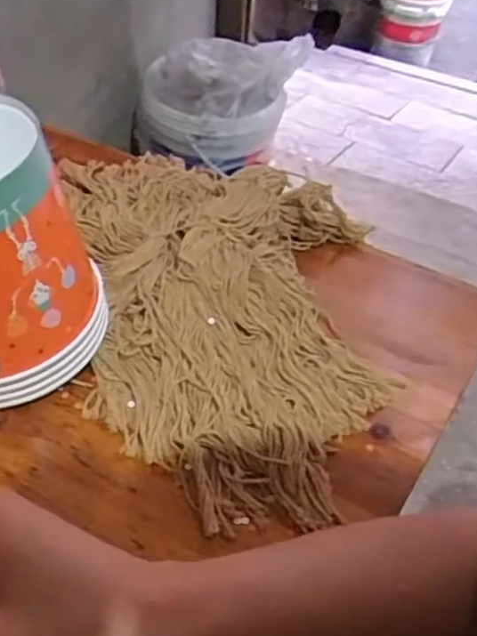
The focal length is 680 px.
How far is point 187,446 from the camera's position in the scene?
1.474 feet

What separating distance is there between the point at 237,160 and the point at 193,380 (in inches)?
43.79

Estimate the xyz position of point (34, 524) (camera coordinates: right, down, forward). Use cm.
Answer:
(-7.3, 7.4, 23.4)

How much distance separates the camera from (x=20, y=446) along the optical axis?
453 millimetres

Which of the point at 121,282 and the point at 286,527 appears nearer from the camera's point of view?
the point at 286,527

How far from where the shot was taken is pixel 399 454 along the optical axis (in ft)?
1.56

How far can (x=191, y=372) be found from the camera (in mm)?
481

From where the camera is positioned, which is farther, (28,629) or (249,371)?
(249,371)

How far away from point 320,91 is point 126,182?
2177mm

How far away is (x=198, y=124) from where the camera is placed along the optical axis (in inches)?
56.17

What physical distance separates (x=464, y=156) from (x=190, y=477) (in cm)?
219.2

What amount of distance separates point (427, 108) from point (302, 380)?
8.255ft

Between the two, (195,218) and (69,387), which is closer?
(69,387)

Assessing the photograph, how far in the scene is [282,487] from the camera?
0.43 m

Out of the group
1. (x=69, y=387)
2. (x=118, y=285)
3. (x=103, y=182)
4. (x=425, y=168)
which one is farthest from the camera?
(x=425, y=168)

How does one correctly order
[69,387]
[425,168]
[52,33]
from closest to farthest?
[69,387] → [52,33] → [425,168]

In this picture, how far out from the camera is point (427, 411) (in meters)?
0.50

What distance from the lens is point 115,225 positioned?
60.4cm

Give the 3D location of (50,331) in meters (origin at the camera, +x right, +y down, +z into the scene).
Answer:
(-0.128, 0.009, 0.454)

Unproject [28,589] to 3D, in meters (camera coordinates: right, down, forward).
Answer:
(-0.071, 0.093, 0.220)

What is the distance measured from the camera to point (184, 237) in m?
0.55

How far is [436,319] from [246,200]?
185 millimetres

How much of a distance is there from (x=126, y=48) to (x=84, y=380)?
115.7cm
